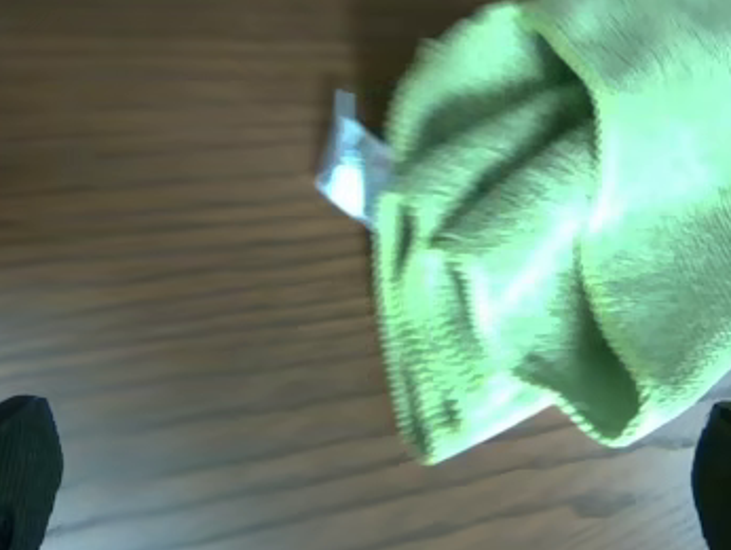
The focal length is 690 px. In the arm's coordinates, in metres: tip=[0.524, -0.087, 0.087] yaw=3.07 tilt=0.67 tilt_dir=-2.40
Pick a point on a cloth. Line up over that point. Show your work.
Cloth: pixel (611, 212)
Spot straight below the gripper: (195, 324)
Offset right in the picture ≈ 0.109 m
Offset up in the picture ≈ 0.030 m
Picture right, in the arm's axes = (cos(yaw), sin(yaw)) = (cos(3.07), sin(3.07)) = (-0.997, 0.072)
Picture up, in the arm's axes = (-sin(yaw), cos(yaw)) = (-0.072, -0.997)
Move = offset right × picture right + offset up × picture up = 0.109 × (-0.997, 0.072) + 0.030 × (-0.072, -0.997) = (-0.111, -0.022) m
New position = tip + move = (0.524, -0.087) + (-0.111, -0.022) = (0.413, -0.109) m
Length of the move = √((-0.111)² + (-0.022)²) = 0.113 m
Lined up before the move (within 0.02 m)? 0.113 ≥ 0.02, so no
